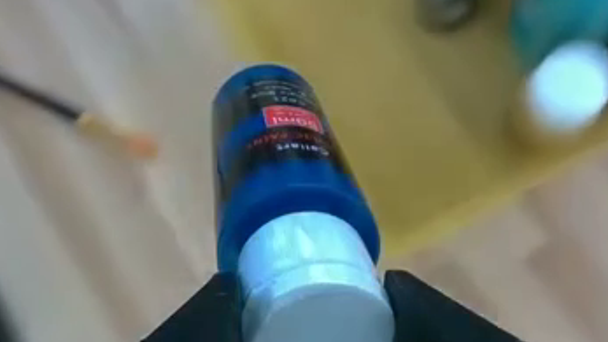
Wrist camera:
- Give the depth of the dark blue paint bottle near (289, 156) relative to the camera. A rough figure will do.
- 13 centimetres
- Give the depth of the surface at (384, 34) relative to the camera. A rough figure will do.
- 34 centimetres
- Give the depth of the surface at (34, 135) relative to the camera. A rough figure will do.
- 39 centimetres
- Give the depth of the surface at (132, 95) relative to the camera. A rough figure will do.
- 37 centimetres
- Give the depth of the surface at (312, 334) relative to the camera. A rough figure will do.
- 10 centimetres
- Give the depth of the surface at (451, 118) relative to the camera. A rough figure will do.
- 32 centimetres
